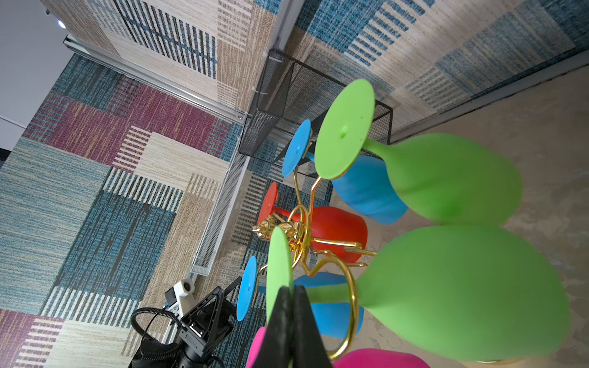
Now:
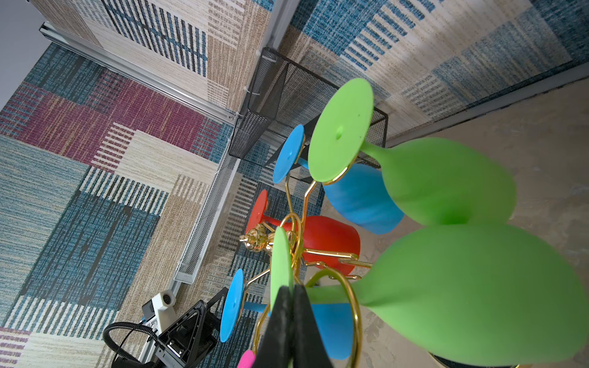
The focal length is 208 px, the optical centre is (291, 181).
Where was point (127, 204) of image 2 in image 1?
[146, 202]
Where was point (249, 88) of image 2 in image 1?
[257, 88]
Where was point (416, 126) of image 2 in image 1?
[422, 119]
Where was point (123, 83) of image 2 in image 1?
[138, 88]
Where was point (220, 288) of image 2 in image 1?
[233, 280]
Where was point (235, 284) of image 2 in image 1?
[250, 269]
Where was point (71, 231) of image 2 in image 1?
[96, 228]
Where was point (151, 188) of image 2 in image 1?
[167, 186]
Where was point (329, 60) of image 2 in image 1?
[333, 57]
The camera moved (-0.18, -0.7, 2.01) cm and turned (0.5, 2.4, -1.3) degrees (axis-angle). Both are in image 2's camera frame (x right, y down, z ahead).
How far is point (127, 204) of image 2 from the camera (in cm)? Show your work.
In image 1: (146, 202)
Lens distortion: small
Without the rotation = (146, 202) rotated by (-0.5, -2.4, 1.3) degrees = (132, 201)
Parallax in x = 132 - 127 = 5 px, too small to triangulate
Estimated depth ≈ 61.1 cm
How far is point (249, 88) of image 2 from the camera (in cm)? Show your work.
In image 1: (257, 88)
Lens distortion: small
Without the rotation = (257, 88) rotated by (-0.5, -2.4, 1.3) degrees = (250, 89)
Parallax in x = 250 - 249 = 1 px, too small to triangulate
Estimated depth ≈ 49.7 cm
